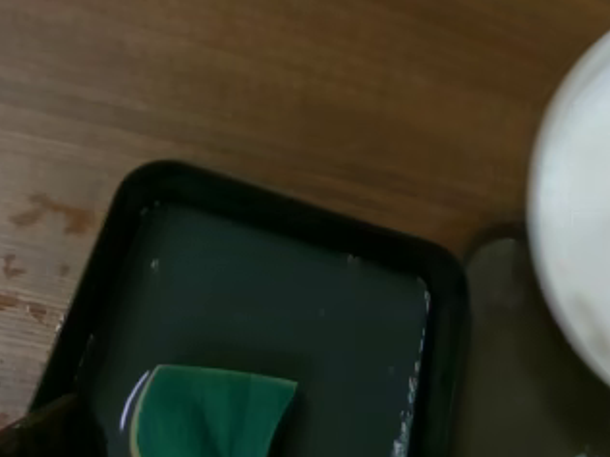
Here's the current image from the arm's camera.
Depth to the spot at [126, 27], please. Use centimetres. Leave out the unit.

39.0

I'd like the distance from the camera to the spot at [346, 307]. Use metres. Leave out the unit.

0.360

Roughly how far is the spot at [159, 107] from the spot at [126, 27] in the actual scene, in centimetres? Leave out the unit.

5.5

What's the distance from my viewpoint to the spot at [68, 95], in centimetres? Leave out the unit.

36.9

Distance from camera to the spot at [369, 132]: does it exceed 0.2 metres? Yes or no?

yes

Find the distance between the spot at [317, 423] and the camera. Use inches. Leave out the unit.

13.3

